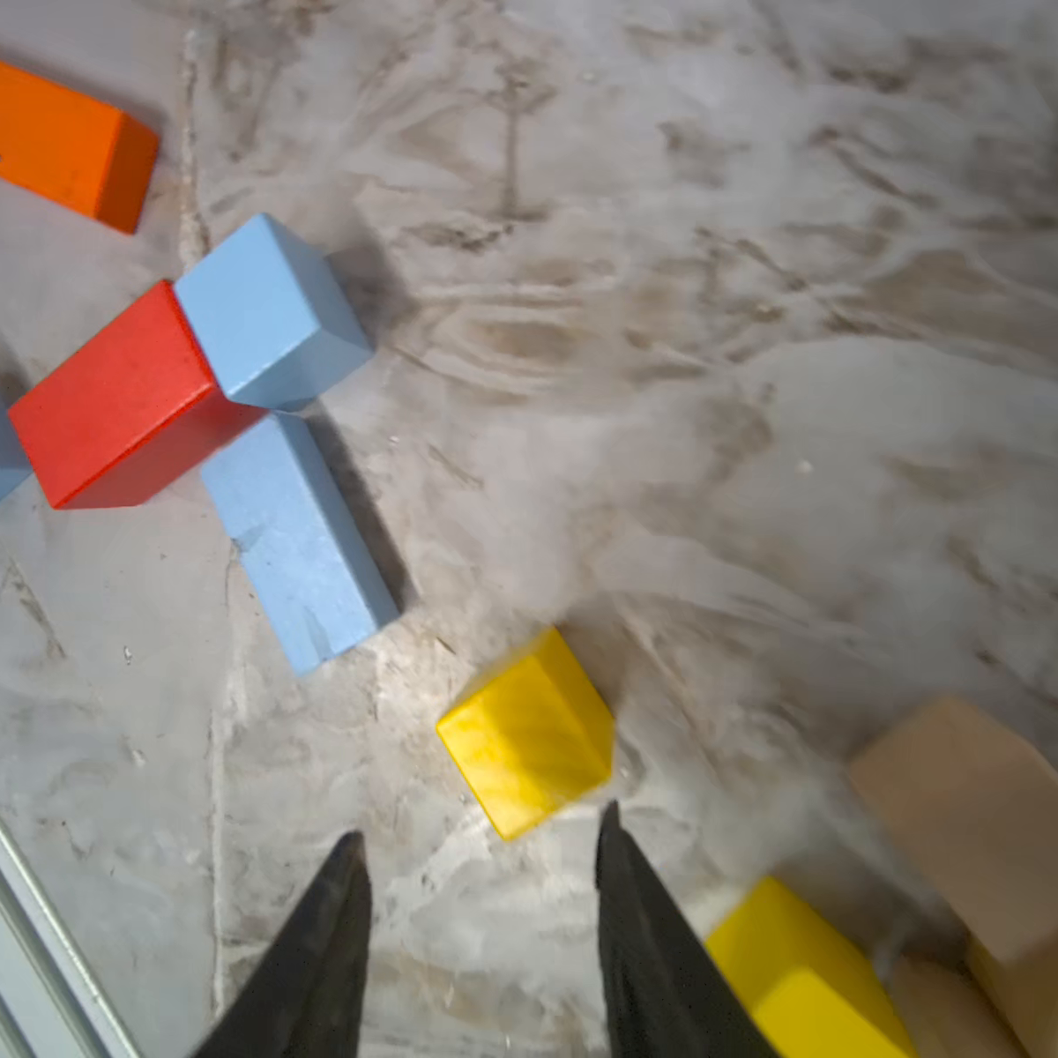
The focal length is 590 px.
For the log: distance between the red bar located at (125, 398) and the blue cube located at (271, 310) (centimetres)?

4.5

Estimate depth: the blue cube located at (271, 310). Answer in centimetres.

13.7

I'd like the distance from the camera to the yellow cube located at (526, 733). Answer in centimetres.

12.9

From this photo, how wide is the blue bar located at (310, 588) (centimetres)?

3.2

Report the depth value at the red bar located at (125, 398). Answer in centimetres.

14.9

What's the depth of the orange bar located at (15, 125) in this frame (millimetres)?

170

